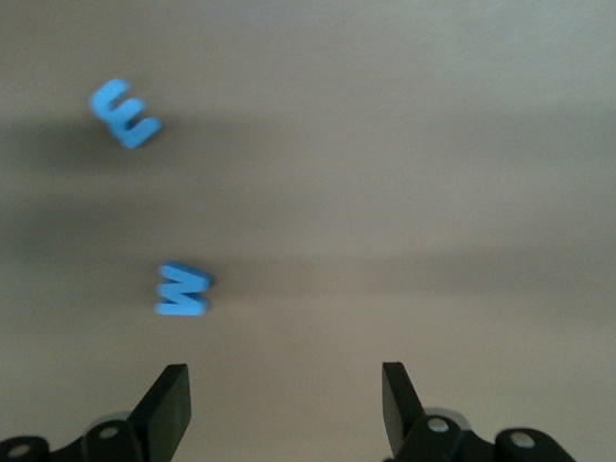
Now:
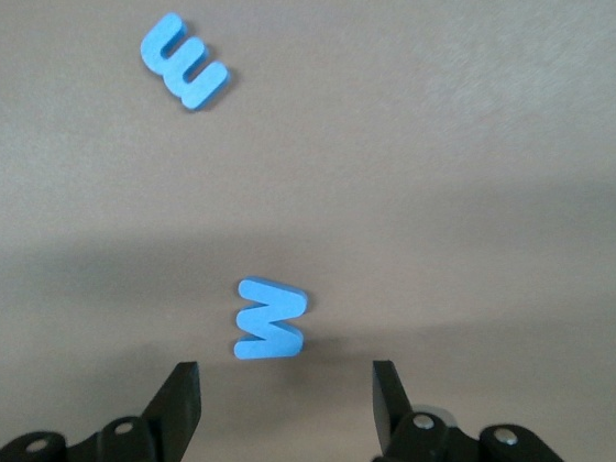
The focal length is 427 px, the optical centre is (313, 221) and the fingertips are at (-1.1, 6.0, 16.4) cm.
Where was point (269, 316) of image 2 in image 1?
[181, 289]
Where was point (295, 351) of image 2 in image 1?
[201, 312]
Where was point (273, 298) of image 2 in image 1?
[184, 278]
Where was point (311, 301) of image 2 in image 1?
[215, 280]
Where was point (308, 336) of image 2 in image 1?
[212, 300]
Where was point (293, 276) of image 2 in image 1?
[201, 263]
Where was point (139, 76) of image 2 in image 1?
[90, 118]
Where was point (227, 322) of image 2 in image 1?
[148, 289]
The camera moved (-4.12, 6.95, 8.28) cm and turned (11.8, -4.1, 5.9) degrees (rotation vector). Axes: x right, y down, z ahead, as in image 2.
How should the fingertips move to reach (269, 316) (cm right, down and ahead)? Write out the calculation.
Same point in image 1: (181, 289)
Lens distortion: small
With the camera's turn undone = (181, 289) rotated by (-11.8, 4.1, -5.9) degrees = (220, 394)
Disparity in y = 394 − 316 = 78 px
Pixels from centre = 394 − 221 = 173 px
Depth = (focal length × move down − pixels from centre × move ahead) / disparity = (427 × 6.95 − 173 × 8.28) / 78 = (2967.65 − 1432.44) / 78 = 1535.21 / 78 = 19.7 cm
Right of the camera = (x − centre x) × depth / focal length = (269 − 313) × 19.7 / 427 = -2.0 cm
Down from the camera = (y − centre y) × depth / focal length = (316 − 221) × 19.7 / 427 = 4.4 cm
Offset = (right, down, depth) − fingertips = (-2.0, 4.4, 19.7) − (-1.1, 6.0, 16.4) = (-0.9, -1.6, 3.3) cm
Would the fingertips close on that exact spot? no
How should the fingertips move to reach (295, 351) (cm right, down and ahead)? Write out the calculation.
Same point in image 1: (201, 312)
Lens distortion: small
With the camera's turn undone = (201, 312) rotated by (-11.8, 4.1, -5.9) degrees = (242, 418)
Disparity in y = 418 − 351 = 67 px
Pixels from centre = 418 − 221 = 197 px
Depth = (focal length × move down − pixels from centre × move ahead) / disparity = (427 × 6.95 − 197 × 8.28) / 67 = (2967.65 − 1631.16) / 67 = 1336.49 / 67 = 19.9 cm
Right of the camera = (x − centre x) × depth / focal length = (295 − 313) × 19.9 / 427 = -0.8 cm
Down from the camera = (y − centre y) × depth / focal length = (351 − 221) × 19.9 / 427 = 6.1 cm
Offset = (right, down, depth) − fingertips = (-0.8, 6.1, 19.9) − (-1.1, 6.0, 16.4) = (0.3, 0.1, 3.5) cm
Would the fingertips close on that exact spot? no
